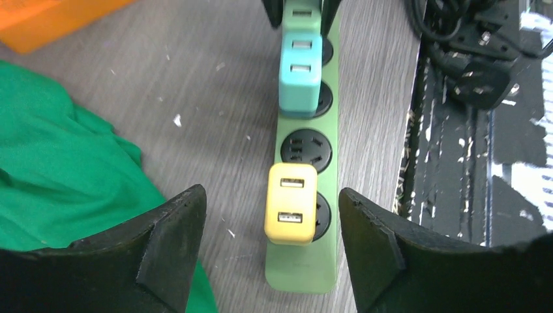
How far ahead along the tool axis is the teal plug near column 300, row 76 from the TCP, in cm? Just the number. 6.3
how far away is the socket near column 306, row 148 from the camera in this shot
(Unit: cm) Just the number. 20.2
Determine the left-right offset of the teal plug near column 300, row 76 from the fingertips. (Unit: cm) right 1.7
Fingertips to the yellow plug near column 291, row 208, what's the distance, in cm? Just the number. 1.4
What's the horizontal offset of the socket near column 306, row 148 from the tool tip in this view, in cm? right 2.4
